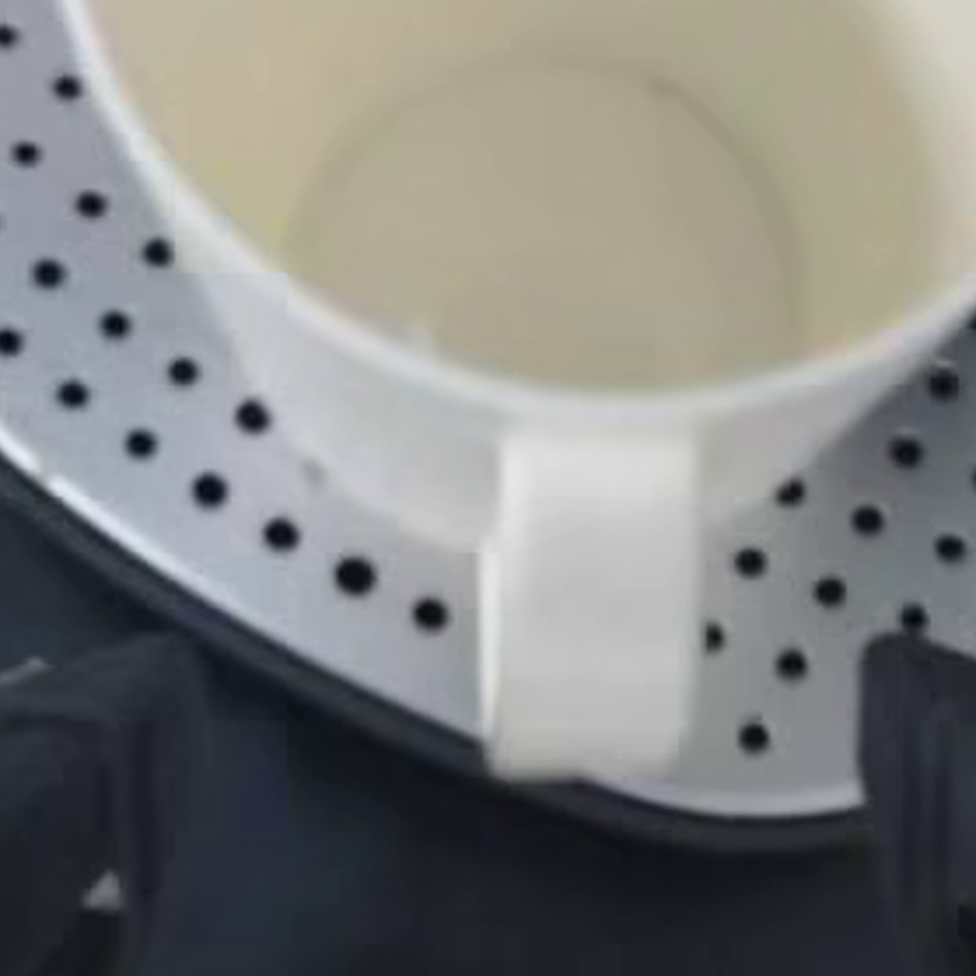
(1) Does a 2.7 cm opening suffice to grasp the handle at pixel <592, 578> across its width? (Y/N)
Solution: Y.
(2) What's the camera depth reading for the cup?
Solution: 24.4 cm.
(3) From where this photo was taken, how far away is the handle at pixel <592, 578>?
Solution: 16.2 cm.
